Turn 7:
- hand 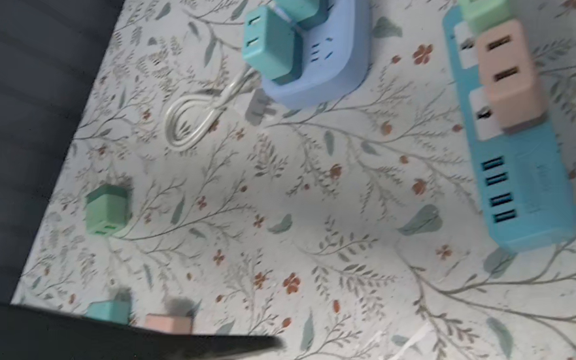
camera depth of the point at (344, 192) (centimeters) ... 35.0
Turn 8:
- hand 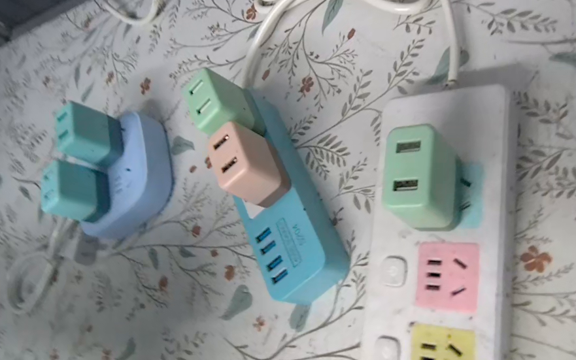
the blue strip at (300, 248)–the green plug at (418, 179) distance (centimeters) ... 11.0
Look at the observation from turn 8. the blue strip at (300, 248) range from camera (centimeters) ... 28.6
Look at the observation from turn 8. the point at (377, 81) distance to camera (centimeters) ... 32.0
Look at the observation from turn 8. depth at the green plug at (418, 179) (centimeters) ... 19.8
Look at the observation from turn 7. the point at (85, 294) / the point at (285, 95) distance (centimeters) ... 35.0
